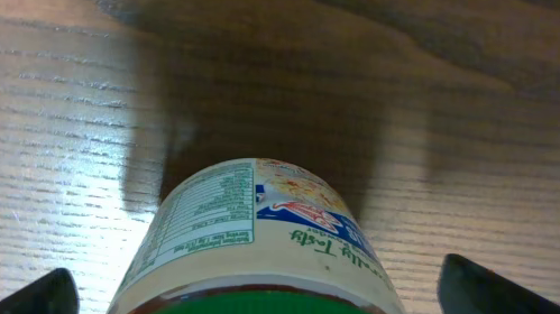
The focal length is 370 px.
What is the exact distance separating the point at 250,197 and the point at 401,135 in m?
0.055

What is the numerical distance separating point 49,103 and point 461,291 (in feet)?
0.390

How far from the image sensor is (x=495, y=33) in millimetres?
106

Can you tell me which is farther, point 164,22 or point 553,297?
point 553,297

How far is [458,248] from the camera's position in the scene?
129mm

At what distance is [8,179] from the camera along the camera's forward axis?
108 mm

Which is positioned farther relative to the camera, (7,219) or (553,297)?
(553,297)

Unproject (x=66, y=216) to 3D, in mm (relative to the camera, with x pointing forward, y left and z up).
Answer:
(113, 70, -20)

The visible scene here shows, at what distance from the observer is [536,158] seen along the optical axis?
0.120m

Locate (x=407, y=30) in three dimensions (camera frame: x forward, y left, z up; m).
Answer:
(0.104, -0.035, 0.035)

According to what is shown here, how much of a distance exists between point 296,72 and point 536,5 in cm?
6.7

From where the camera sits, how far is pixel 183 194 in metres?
0.096

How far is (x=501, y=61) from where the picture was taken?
4.29 inches

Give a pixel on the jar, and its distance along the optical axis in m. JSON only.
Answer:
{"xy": [253, 237], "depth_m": 0.070}

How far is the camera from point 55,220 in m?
0.113

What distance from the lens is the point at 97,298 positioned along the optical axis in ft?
0.409

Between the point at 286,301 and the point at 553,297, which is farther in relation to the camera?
the point at 553,297

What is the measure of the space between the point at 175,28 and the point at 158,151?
1.44 inches
